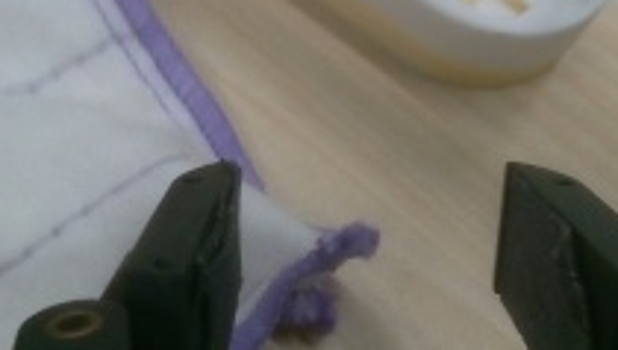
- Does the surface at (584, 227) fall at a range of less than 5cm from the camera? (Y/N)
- N.
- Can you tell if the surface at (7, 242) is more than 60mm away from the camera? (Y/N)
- Y.
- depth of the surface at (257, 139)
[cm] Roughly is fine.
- 16cm.
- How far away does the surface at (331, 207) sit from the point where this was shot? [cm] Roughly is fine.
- 15cm.
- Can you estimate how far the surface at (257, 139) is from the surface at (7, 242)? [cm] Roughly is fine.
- 6cm.
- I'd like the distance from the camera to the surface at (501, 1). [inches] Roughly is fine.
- 7in.
